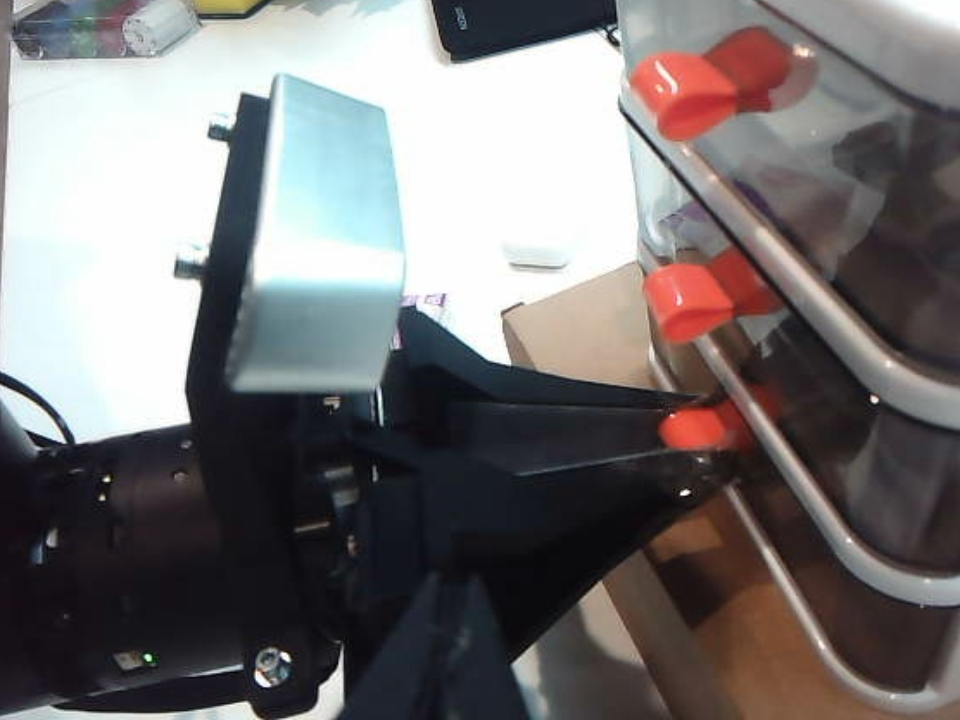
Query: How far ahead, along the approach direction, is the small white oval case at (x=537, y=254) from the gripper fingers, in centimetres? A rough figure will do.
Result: 34 centimetres
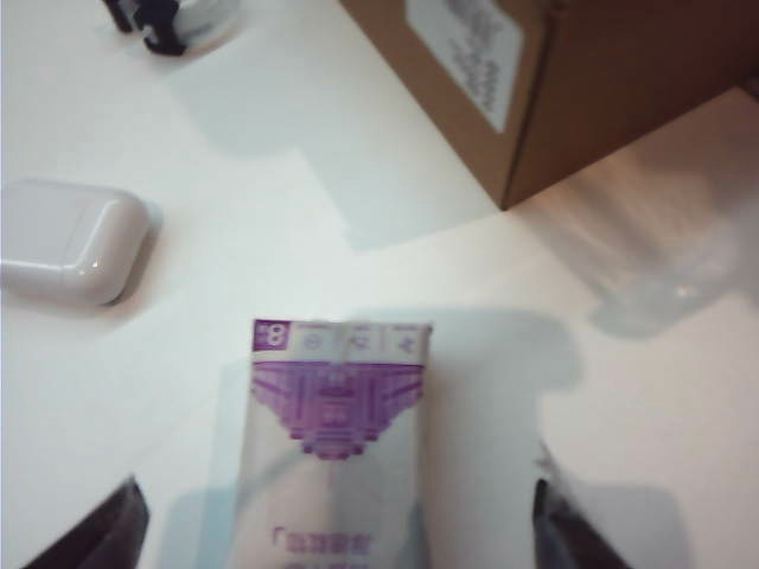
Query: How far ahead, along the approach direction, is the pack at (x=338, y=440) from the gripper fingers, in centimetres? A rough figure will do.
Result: 4 centimetres
